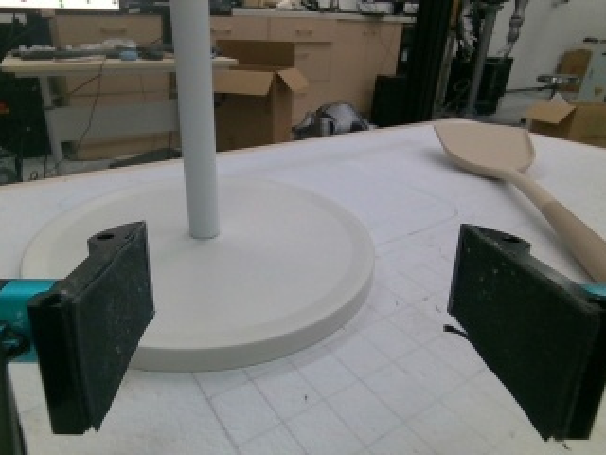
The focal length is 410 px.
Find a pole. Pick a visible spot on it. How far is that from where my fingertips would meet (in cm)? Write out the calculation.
Where the fingertips would meet: at (296, 254), depth ≈ 11.4 cm
Pole: at (197, 114), depth ≈ 22.3 cm
Forward = object depth − fingertip depth = 22.3 − 11.4 = 10.9 cm
Right of the fingertips ≈ -4.4 cm
Down from the fingertips ≈ -6.9 cm
Total distance = √(forward² + right² + down²) = √(10.9² + (-4.4)² + (-6.9)²) = 13.6 cm
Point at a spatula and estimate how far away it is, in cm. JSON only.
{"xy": [523, 179], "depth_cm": 35.2}
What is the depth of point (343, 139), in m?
0.530
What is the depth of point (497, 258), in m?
0.086
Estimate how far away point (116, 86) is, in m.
2.308
